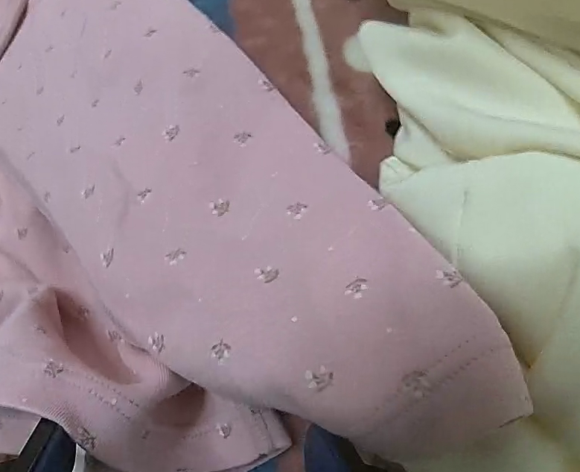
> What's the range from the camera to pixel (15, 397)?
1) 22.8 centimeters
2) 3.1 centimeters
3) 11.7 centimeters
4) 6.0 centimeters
3
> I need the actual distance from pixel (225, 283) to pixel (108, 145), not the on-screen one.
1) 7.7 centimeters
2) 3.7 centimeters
1
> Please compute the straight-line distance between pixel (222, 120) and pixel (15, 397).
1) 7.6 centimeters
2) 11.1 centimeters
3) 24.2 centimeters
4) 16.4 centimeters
2
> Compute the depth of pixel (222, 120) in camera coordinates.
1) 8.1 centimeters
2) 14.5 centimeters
2
